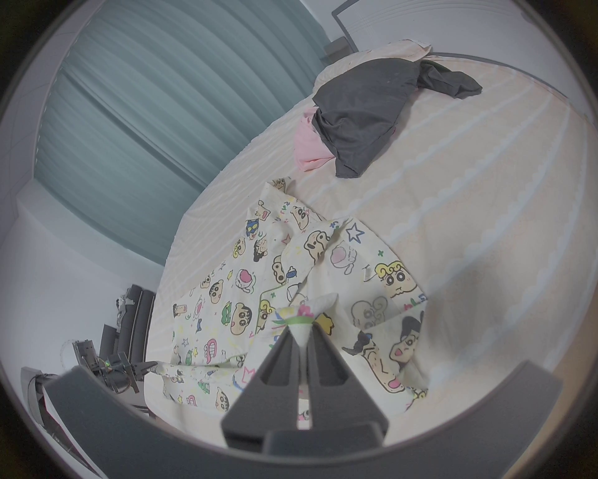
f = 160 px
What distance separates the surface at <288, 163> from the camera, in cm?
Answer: 44.5 cm.
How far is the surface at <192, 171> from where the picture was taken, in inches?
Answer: 51.4 in.
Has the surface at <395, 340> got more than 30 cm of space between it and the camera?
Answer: Nope.
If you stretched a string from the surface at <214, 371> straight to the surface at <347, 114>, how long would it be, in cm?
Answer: 52.7 cm.
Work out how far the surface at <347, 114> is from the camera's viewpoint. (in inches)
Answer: 10.0 in.
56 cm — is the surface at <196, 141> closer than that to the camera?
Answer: Nope.
